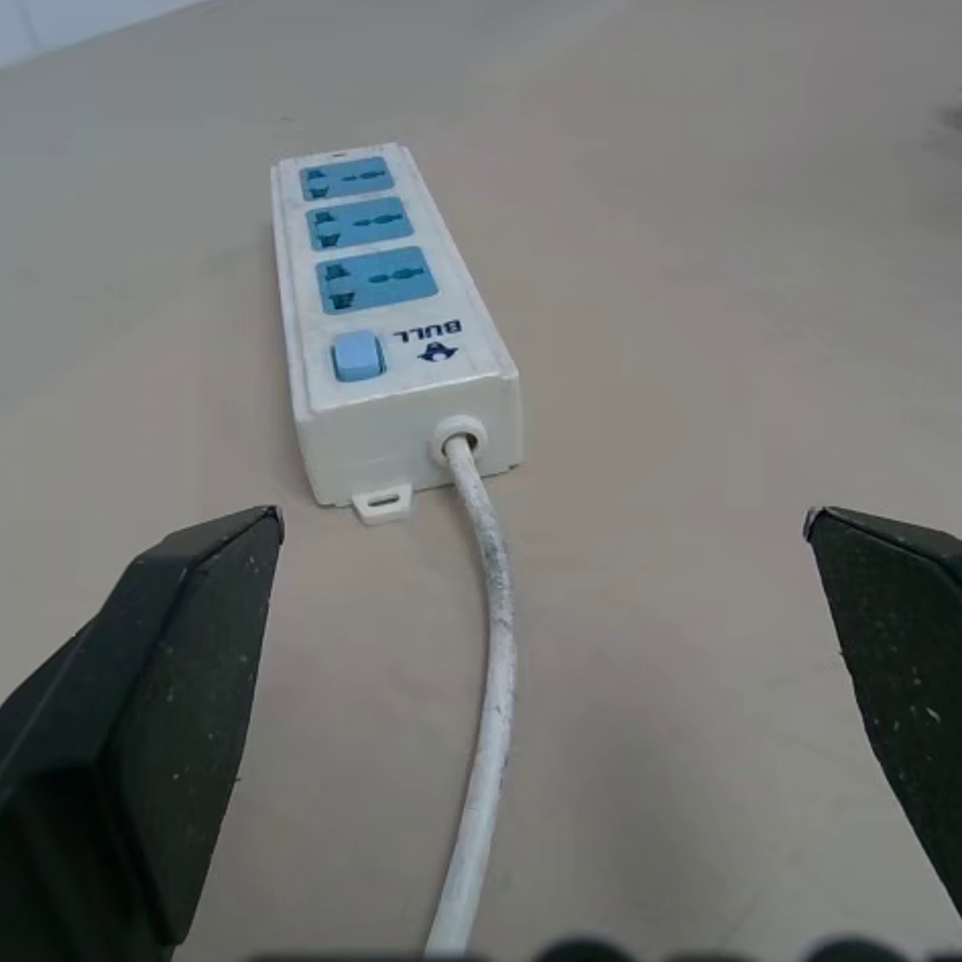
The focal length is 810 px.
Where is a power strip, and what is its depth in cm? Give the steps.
Pixel: (399, 361)
Opposite edges: (288, 347), (489, 317)
Span in the image = sqrt((489 - 288)^2 + (347 - 317)^2) = 203 px
Real span: about 5.2 cm
Depth = focal length * real span / span in the image = 810 * 5.2 / 203 = 20.7 cm
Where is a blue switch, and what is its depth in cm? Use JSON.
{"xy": [358, 361], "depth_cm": 19.1}
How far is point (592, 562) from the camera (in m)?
0.192
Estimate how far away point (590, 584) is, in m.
0.187
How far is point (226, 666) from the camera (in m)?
0.082
